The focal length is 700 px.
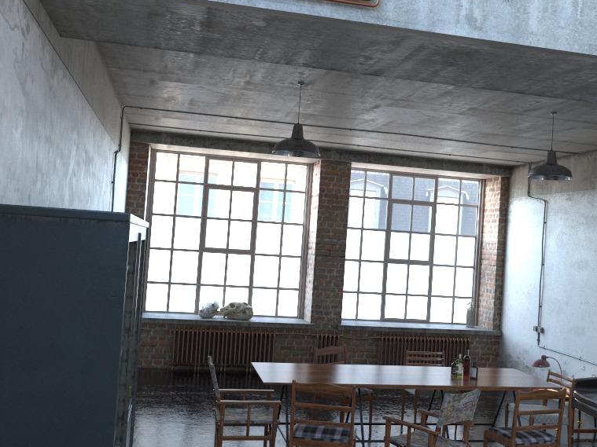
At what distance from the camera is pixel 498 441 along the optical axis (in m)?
6.55

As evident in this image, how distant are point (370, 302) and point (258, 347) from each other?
8.05 ft

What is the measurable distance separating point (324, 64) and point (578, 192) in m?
7.20

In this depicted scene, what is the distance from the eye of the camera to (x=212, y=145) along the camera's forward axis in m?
11.8

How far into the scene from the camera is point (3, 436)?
2.89m

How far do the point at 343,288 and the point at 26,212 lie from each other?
31.6ft

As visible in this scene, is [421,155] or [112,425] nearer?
[112,425]

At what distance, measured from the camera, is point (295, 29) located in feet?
13.0

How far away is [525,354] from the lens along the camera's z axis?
1178 centimetres

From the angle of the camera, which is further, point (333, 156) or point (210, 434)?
point (333, 156)

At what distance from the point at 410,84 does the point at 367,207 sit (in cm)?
625

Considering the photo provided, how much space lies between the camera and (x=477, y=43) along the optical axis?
155 inches

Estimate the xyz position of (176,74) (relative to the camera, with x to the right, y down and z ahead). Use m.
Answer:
(-1.27, -1.56, 7.38)

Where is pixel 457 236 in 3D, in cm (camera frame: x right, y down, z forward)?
(310, 26, 1345)

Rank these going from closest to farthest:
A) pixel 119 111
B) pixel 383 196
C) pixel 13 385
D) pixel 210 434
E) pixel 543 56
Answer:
pixel 13 385
pixel 543 56
pixel 210 434
pixel 119 111
pixel 383 196

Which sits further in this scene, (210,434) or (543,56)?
(210,434)

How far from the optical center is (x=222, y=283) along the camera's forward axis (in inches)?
499

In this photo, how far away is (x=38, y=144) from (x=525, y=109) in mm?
5556

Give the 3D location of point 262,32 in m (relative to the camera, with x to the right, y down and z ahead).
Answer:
(-0.21, -1.11, 4.07)

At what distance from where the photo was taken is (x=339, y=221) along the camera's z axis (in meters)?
12.3

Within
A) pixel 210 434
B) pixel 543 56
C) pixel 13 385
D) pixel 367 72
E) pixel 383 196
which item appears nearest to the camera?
pixel 13 385

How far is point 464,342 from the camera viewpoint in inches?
490

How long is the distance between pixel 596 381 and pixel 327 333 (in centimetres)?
483
